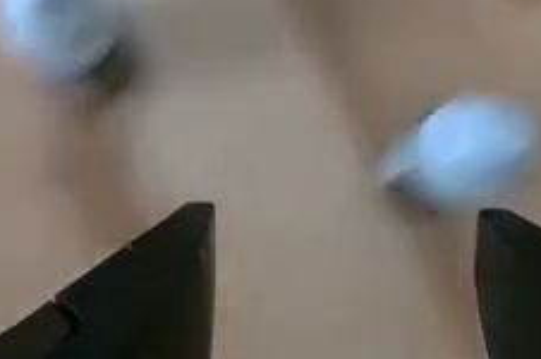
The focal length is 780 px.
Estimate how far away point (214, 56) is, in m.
0.160
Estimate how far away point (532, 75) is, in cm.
16.4
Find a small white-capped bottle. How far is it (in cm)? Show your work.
Location: (463, 161)
Endpoints: (428, 115), (500, 194)
Size in pixels = √((500 - 428)² + (194 - 115)²) = 107 px
Real size ≈ 1.7 cm
Depth = focal length × real size / size in pixels = 780 × 1.7 / 107 = 12.4 cm
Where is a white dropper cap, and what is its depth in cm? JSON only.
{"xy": [58, 17], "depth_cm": 11.6}
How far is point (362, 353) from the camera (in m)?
0.153
